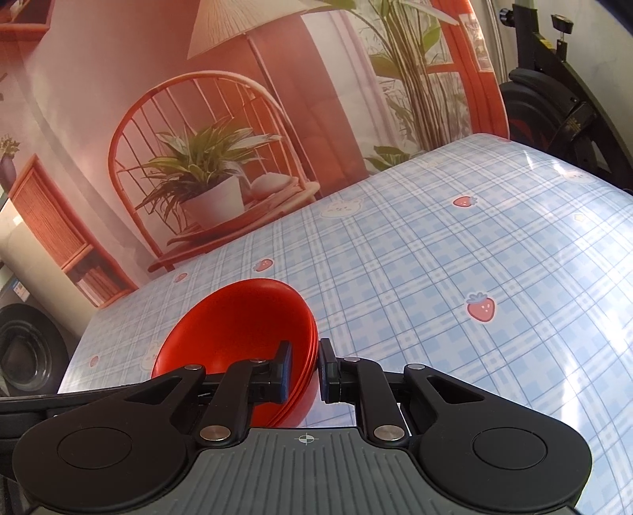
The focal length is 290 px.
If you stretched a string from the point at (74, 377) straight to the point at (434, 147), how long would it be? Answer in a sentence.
A straight line from the point at (74, 377) to the point at (434, 147) would be 91 cm long.
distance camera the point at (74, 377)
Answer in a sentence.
From where the picture was taken, the point at (74, 377) is about 41 cm away.
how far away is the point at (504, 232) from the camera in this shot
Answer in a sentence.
The photo places the point at (504, 232) at a depth of 25 cm.
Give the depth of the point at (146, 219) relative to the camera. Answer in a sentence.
Relative to the camera, the point at (146, 219) sits at a depth of 62 cm.
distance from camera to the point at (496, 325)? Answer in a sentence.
In camera coordinates, the point at (496, 325) has a depth of 19 cm.
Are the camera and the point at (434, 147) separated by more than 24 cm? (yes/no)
Yes
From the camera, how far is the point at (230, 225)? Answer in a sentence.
The point at (230, 225) has a depth from the camera of 66 cm.
